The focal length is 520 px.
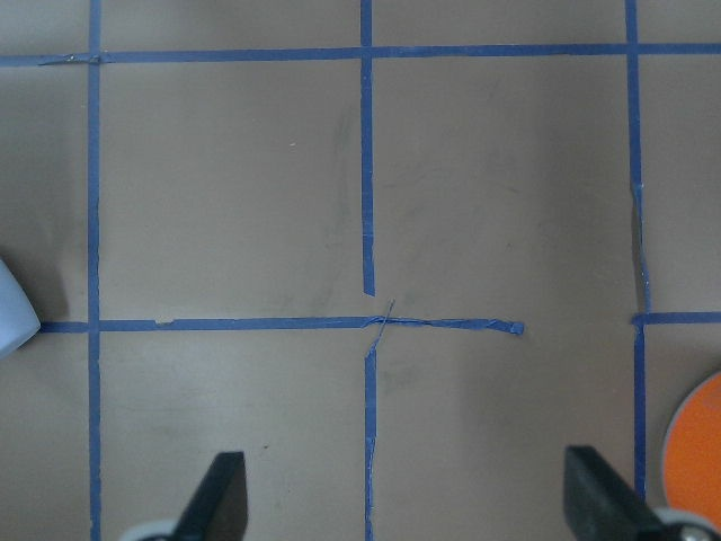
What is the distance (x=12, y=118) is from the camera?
1.524ft

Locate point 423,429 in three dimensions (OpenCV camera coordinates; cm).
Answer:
(5.4, 13.8, 45.9)

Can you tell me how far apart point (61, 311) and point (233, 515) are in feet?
1.327

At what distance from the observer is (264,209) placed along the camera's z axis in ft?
1.517

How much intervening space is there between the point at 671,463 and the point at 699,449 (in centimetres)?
2.6

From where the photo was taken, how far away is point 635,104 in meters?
0.461

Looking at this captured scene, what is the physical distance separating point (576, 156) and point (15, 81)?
0.504 metres

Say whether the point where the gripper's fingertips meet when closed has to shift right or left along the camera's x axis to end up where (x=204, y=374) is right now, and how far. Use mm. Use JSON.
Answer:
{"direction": "left", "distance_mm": 151}

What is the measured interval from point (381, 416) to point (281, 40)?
34.4cm

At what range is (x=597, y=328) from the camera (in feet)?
1.505

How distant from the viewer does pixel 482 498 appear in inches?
18.01

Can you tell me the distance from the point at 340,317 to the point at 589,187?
0.811 feet

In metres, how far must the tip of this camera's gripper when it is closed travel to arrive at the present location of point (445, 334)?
0.306

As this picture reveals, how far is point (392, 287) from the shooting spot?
1.512 ft

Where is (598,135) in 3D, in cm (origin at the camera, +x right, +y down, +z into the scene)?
(20.9, -12.0, 46.1)

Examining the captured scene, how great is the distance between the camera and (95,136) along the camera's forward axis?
46.4 centimetres

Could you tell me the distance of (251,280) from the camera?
1.514 ft

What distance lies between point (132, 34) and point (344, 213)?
248 millimetres

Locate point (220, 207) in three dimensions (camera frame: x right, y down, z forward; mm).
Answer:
(-125, -57, 463)

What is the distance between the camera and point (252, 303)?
461 millimetres

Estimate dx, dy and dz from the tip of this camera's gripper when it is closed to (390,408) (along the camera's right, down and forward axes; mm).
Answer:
(13, 62, 299)

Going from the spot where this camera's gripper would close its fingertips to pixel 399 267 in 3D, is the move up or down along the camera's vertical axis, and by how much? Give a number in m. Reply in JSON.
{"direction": "up", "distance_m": 0.062}
